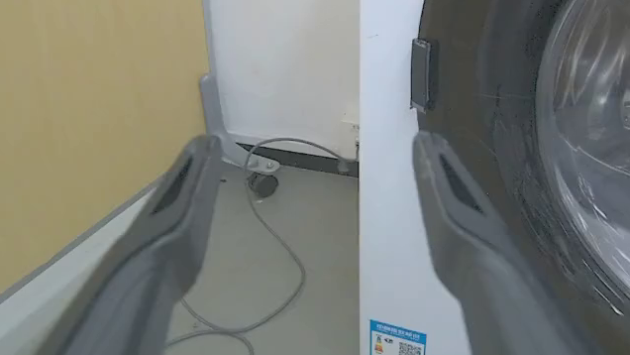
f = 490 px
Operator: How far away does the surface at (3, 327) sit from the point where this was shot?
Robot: Around 77.9 cm.
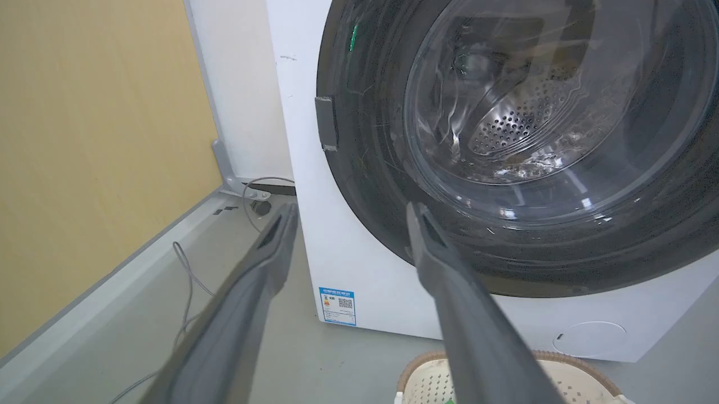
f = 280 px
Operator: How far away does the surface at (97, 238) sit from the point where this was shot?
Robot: Around 62.6 cm.
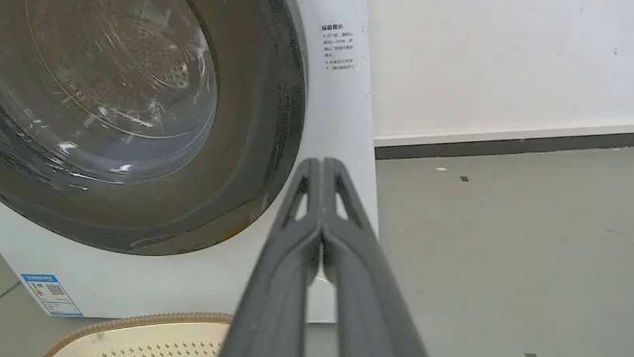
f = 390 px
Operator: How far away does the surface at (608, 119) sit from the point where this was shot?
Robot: Around 91.6 cm.
